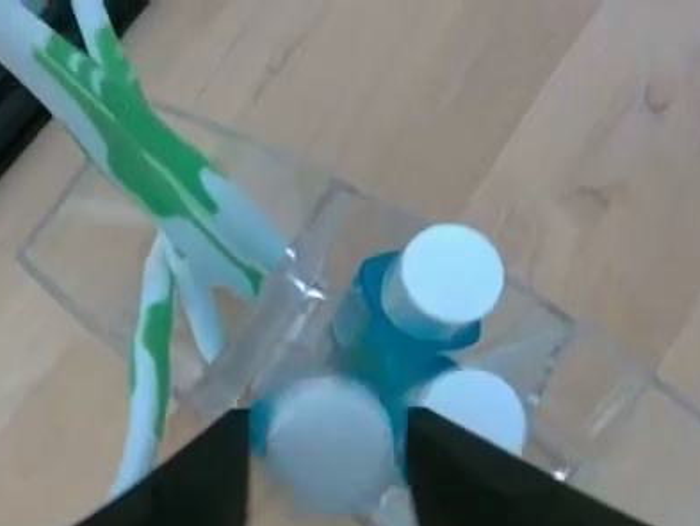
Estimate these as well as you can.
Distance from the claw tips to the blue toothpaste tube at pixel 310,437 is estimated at 1.2 cm.
